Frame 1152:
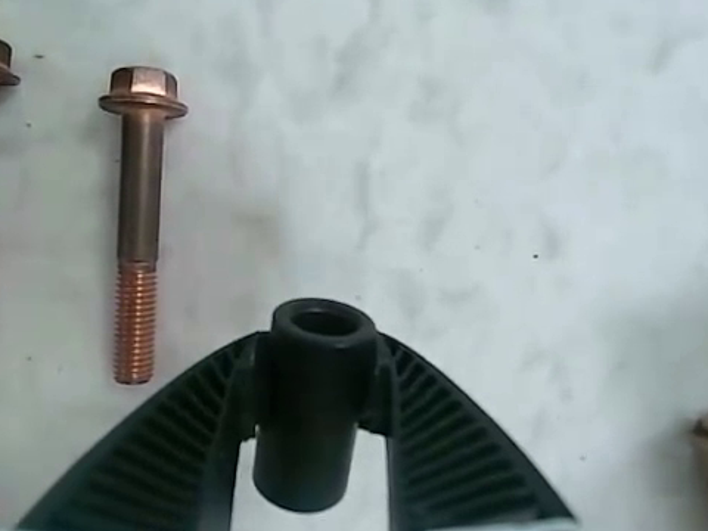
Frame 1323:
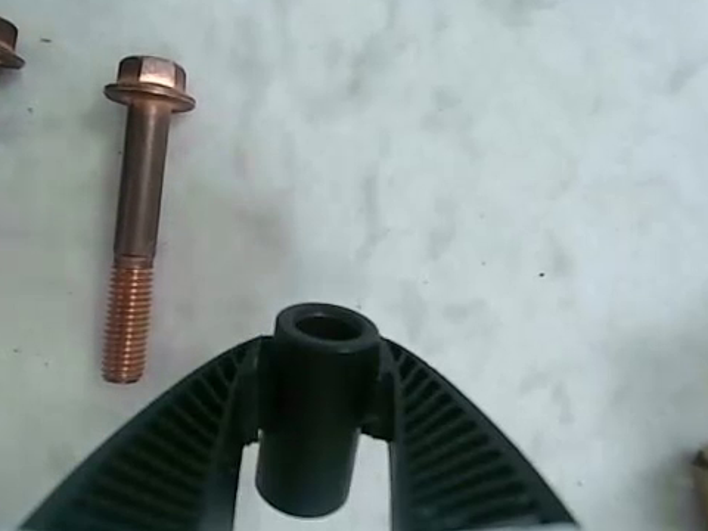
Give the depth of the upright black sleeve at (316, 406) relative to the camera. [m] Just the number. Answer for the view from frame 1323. 0.118
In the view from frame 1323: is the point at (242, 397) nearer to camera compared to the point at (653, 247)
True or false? True.
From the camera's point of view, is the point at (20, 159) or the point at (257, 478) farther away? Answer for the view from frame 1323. point at (20, 159)
